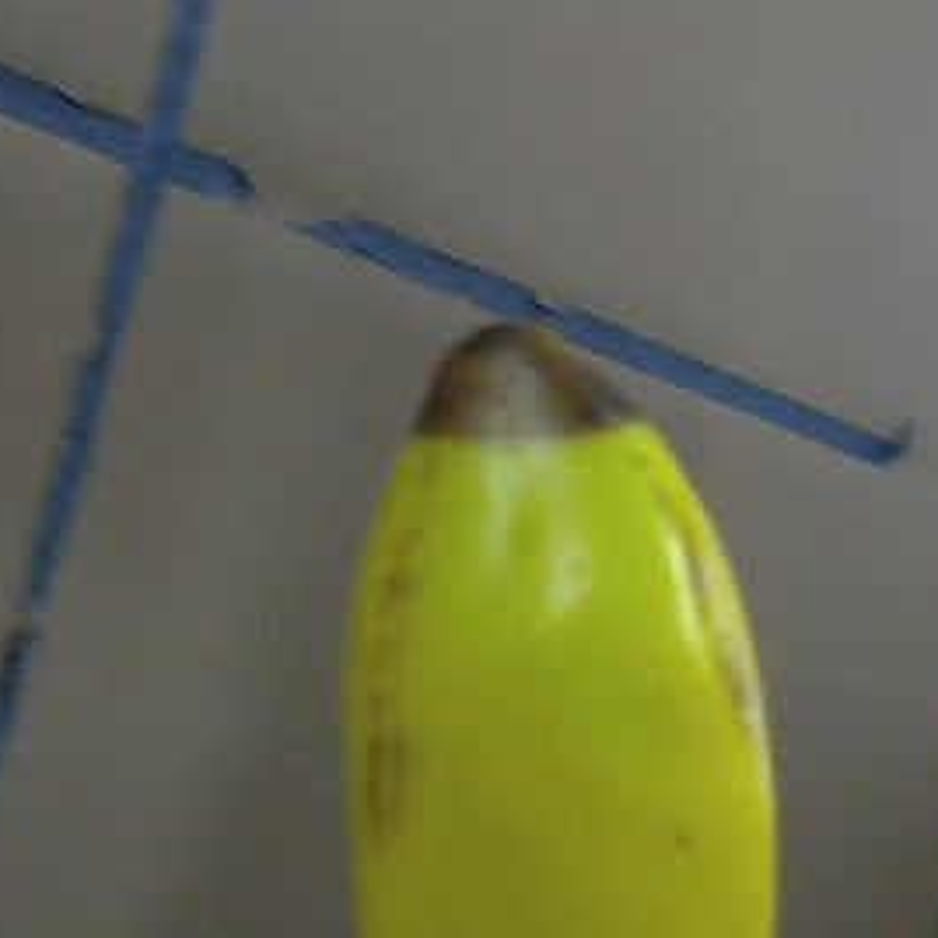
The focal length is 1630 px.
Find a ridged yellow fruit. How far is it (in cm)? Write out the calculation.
Position in the image: (558, 778)
Opposite edges: (344, 693), (757, 693)
Size in the image = 757 - 344 = 413 px
Real size ≈ 3.9 cm
Depth = focal length · real size / size in the image = 1630 · 3.9 / 413 = 15.4 cm
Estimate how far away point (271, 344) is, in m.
0.393
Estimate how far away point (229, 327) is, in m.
0.386
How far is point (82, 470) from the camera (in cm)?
36.1
